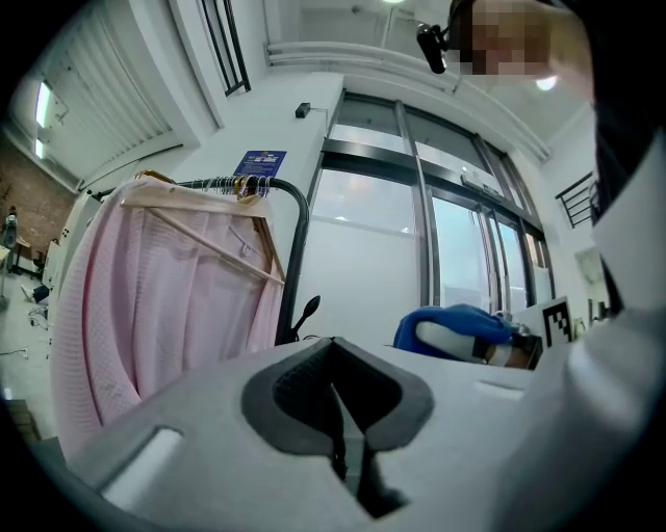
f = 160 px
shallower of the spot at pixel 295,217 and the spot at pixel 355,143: The spot at pixel 295,217
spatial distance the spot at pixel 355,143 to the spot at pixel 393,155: 0.39 metres
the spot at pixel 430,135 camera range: 1.69 metres
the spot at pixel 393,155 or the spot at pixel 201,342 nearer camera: The spot at pixel 201,342
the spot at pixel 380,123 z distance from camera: 1.68 metres
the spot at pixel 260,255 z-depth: 0.36 metres
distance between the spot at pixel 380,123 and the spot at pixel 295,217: 2.07 metres
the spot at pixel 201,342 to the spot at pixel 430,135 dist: 2.98 metres
